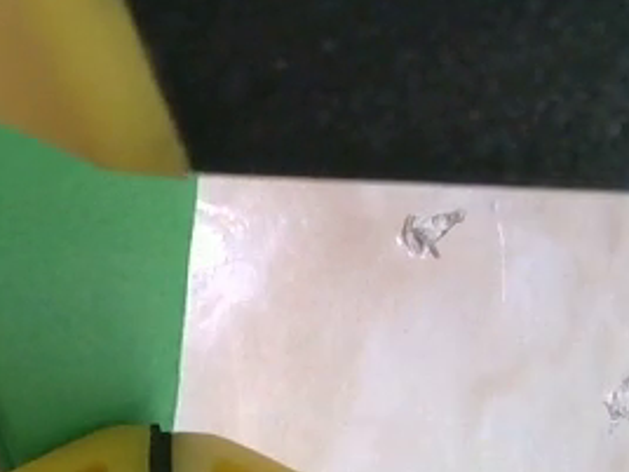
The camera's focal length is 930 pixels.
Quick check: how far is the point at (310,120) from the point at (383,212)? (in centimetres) 7.6 centimetres
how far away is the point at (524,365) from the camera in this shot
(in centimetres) 14.3 centimetres
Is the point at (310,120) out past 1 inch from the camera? yes
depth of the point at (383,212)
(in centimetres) 12.2 centimetres
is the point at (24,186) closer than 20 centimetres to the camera yes
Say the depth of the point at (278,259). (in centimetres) 11.0 centimetres
